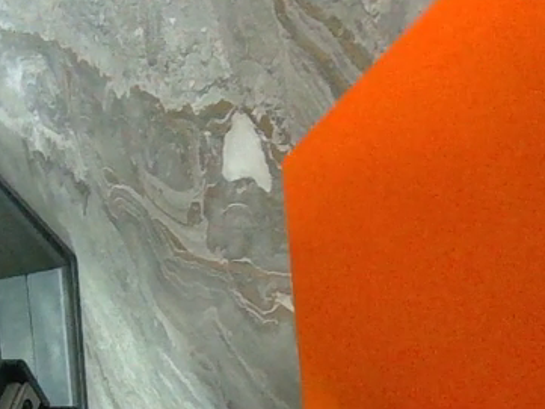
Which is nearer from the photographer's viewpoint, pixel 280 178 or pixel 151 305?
pixel 280 178

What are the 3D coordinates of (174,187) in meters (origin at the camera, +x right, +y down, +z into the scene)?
(-0.029, -0.005, 0.179)

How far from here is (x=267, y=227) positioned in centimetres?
14.0

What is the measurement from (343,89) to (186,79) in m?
0.06

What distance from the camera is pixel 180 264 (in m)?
0.18

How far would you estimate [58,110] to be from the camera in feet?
0.87

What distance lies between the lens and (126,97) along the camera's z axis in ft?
0.65

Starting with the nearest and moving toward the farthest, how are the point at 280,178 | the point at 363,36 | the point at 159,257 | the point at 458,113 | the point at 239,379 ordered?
the point at 458,113, the point at 363,36, the point at 280,178, the point at 239,379, the point at 159,257

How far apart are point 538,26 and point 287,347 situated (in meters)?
0.10

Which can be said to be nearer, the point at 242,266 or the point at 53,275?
the point at 242,266

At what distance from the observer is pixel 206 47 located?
0.15 m

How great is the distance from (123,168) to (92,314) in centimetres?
9.0

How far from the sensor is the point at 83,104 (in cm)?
23.5

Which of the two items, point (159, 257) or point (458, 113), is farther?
point (159, 257)

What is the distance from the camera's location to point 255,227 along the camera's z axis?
0.14 metres

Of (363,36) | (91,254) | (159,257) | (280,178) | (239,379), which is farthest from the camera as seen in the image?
(91,254)

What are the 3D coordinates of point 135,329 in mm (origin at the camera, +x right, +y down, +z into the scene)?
(-53, 48, 226)

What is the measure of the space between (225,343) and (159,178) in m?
0.06

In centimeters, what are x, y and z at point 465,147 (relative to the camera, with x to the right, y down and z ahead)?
(2.4, -0.7, 7.2)

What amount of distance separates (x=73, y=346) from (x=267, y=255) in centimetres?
18.6

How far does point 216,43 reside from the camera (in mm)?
147

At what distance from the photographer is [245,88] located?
140mm

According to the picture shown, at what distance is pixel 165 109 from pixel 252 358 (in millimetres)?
77
